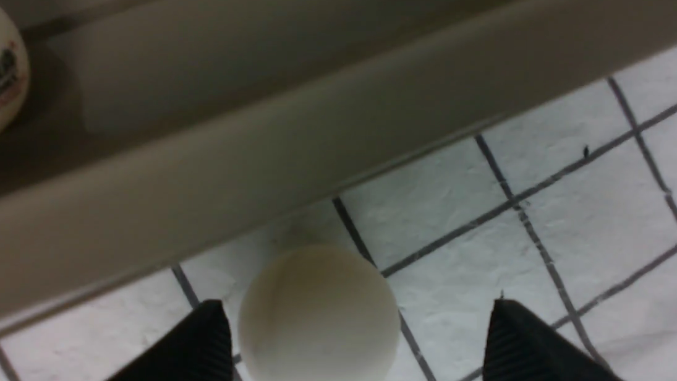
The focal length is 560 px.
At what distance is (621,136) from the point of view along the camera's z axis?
189 mm

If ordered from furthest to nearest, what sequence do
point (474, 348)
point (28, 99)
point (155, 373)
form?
1. point (474, 348)
2. point (28, 99)
3. point (155, 373)

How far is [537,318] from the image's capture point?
10.5cm

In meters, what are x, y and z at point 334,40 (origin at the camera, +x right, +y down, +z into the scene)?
(-0.001, -0.045, 0.167)

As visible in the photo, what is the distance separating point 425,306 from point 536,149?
2.50 inches

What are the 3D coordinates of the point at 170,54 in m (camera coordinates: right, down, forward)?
(-0.047, -0.038, 0.159)

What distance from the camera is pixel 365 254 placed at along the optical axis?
6.64 inches

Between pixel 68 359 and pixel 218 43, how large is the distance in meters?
0.096

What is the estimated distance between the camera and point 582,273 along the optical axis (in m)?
0.182

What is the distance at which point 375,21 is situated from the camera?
0.170 meters

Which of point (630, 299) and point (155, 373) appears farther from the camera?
point (630, 299)

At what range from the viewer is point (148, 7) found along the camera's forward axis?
15.9 cm

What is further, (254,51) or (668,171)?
(668,171)

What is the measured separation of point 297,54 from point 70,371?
0.107 meters

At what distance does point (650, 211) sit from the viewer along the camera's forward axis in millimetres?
189

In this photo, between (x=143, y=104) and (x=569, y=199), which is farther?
(x=569, y=199)

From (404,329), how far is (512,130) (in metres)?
0.073

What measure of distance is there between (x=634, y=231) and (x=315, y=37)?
12.3 cm

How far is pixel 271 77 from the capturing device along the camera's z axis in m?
0.161

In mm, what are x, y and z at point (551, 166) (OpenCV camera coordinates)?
(70, -8, 183)

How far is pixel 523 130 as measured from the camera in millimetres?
182

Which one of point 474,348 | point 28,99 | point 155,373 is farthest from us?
point 474,348

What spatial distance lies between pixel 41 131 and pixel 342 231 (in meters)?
0.086
